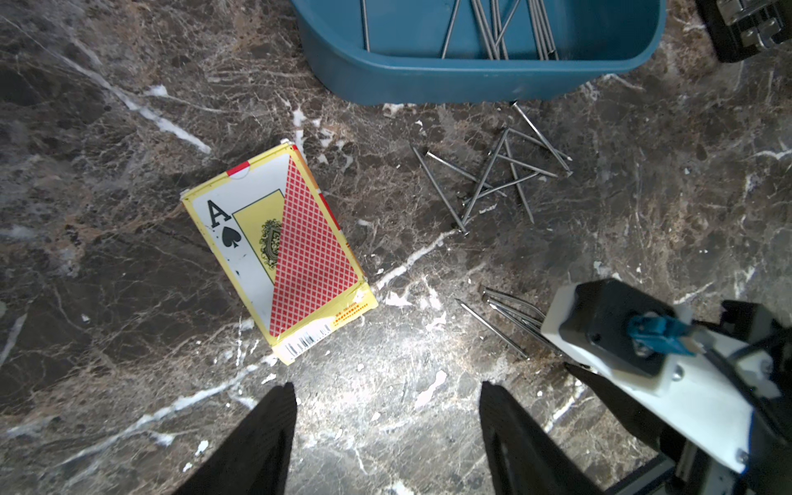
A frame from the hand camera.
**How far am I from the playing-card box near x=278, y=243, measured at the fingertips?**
103 mm

